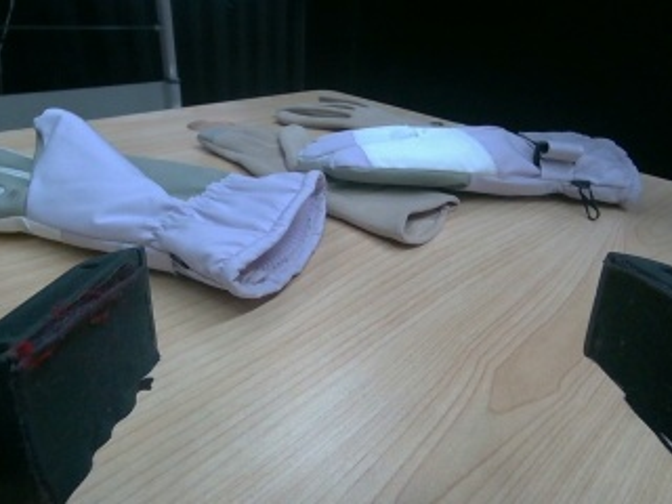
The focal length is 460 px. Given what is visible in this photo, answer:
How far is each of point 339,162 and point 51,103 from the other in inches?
60.90

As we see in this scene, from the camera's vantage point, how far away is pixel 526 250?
0.932 feet

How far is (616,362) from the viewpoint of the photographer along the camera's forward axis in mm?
84

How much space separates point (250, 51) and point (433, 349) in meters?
1.602

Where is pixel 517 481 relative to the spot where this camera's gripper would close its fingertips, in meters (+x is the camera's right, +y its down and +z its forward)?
(0.051, 0.067, 0.033)

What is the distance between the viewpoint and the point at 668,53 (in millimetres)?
470

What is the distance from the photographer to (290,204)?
0.236 metres

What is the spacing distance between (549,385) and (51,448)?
0.179 meters

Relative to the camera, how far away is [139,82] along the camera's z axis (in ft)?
5.129

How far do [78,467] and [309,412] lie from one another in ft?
0.350

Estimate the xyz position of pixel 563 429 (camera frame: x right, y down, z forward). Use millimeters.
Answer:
(83, 65, 167)

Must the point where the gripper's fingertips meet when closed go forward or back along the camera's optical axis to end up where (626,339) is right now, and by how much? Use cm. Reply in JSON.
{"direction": "back", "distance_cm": 3.3}

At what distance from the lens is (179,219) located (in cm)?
22.3

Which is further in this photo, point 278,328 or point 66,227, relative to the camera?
point 66,227

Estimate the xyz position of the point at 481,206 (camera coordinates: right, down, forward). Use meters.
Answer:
(0.107, -0.033, 0.337)

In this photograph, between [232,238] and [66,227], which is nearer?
[232,238]

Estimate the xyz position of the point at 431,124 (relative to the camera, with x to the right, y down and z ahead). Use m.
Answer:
(0.106, -0.141, 0.508)

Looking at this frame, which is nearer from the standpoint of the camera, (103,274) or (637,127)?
(103,274)

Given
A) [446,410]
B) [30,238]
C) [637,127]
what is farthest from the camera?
[637,127]

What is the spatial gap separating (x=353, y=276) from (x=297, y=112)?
1.014 feet

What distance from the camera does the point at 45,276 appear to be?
225mm

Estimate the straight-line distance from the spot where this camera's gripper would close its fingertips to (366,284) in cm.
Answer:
12.7

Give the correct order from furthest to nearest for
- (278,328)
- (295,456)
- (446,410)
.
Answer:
1. (278,328)
2. (446,410)
3. (295,456)

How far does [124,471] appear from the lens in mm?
140

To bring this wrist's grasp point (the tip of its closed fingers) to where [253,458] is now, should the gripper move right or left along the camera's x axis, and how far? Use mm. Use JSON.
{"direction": "left", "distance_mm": 34}

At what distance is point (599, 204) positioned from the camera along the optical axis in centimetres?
35.7

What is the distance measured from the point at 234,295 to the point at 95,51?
158.3 cm
